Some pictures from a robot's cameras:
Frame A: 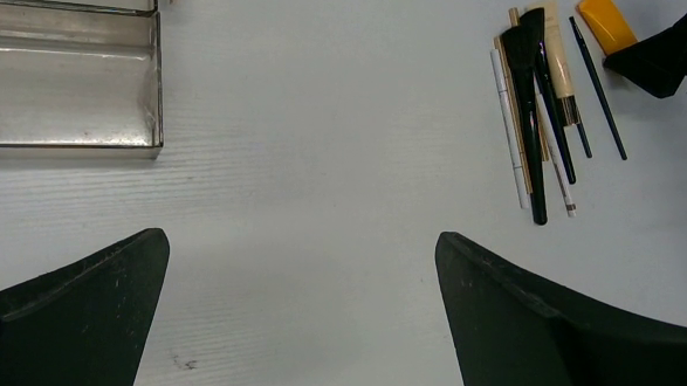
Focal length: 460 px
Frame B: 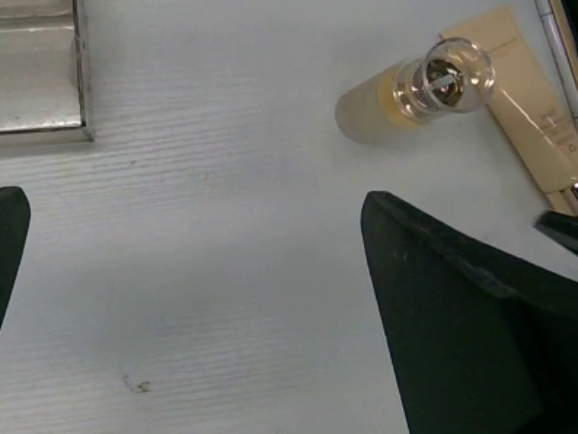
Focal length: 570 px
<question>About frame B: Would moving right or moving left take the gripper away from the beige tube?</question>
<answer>Left</answer>
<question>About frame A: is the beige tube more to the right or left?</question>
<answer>Right</answer>
